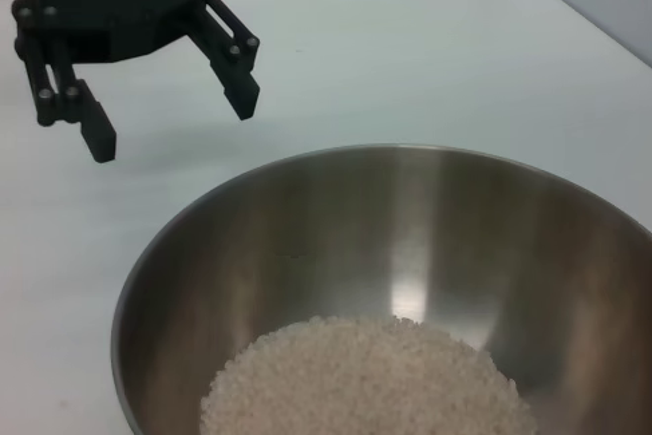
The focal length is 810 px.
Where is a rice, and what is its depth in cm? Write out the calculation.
Position in the image: (366, 402)
Edge pixels: (204, 398), (520, 398)
Span in the image = 520 − 204 = 316 px
Physical span ≈ 14.3 cm
Depth = focal length × physical span ÷ span in the image = 810 × 14.3 ÷ 316 = 36.7 cm
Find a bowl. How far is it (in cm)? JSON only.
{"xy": [446, 226], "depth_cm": 40.7}
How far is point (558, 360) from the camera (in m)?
0.37
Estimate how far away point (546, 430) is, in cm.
35.9
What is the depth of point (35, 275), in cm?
44.4
